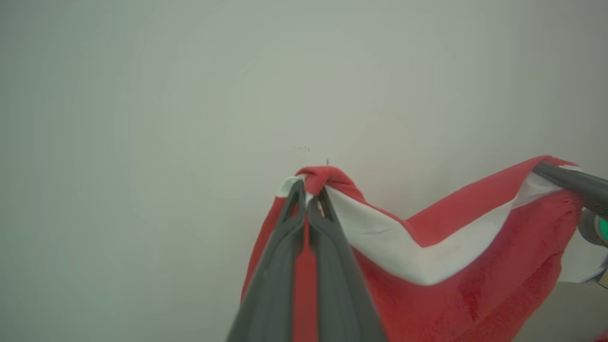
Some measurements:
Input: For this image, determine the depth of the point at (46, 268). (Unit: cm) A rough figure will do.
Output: 24 cm
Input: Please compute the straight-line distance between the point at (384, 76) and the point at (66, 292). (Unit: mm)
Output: 536 mm
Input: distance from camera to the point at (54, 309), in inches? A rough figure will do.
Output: 10 in
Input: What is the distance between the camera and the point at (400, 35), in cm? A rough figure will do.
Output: 37 cm
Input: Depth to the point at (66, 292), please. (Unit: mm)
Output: 254 mm
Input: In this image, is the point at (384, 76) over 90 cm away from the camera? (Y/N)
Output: N
